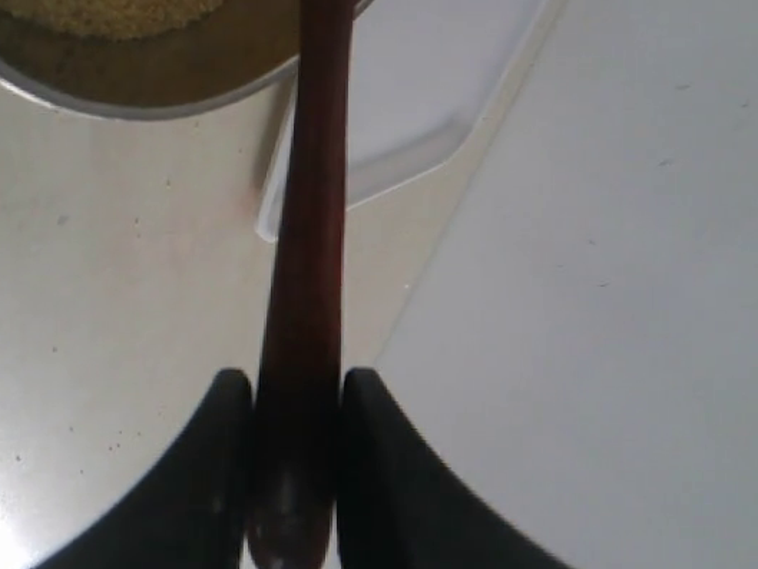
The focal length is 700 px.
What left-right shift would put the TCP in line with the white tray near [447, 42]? Probably 8.2 cm right.
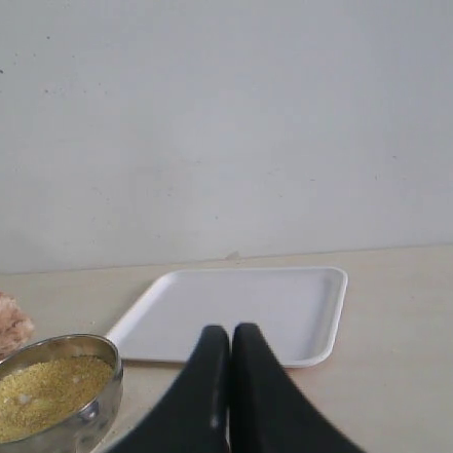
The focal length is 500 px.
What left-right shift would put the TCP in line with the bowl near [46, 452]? Probably 13.5 cm left.
